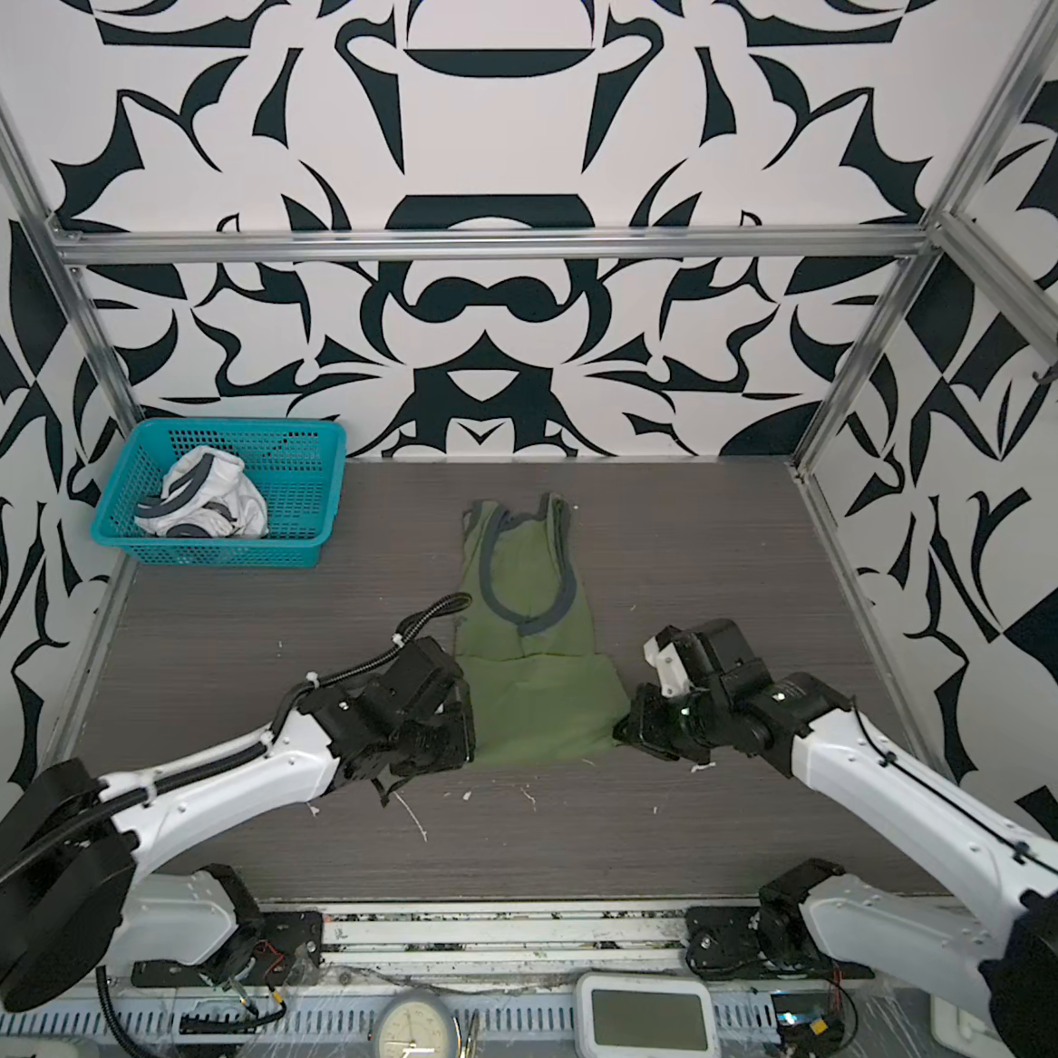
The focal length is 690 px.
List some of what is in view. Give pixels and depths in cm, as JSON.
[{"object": "white digital timer", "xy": [621, 1022], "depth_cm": 67.3}, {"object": "round analog clock", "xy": [414, 1033], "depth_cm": 66.9}]
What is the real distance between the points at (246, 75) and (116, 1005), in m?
1.038
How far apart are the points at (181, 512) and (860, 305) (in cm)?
104.9
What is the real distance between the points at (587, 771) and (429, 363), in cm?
66.0
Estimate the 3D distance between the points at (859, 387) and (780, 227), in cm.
32.7
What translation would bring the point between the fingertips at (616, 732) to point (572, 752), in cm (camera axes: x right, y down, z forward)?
-5.4, 2.3, -0.7
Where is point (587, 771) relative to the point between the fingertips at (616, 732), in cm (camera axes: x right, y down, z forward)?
-2.3, 6.7, 5.7
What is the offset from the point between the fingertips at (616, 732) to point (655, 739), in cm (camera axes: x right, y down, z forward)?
1.8, -2.3, -10.3
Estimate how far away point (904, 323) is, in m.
1.026
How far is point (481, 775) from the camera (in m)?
0.877
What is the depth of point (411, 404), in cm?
118.7
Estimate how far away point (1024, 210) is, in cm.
81.6
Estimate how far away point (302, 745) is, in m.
0.549
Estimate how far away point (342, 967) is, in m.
0.739
